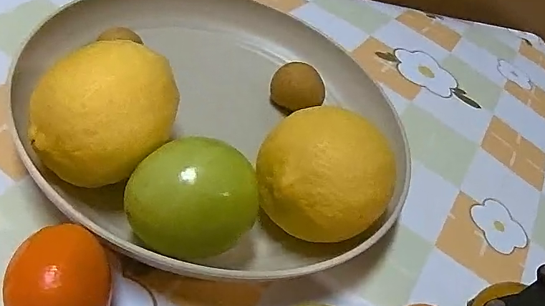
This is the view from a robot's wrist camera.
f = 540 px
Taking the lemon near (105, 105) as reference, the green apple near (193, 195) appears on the right side in the photo.
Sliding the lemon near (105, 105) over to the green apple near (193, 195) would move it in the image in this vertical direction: down.
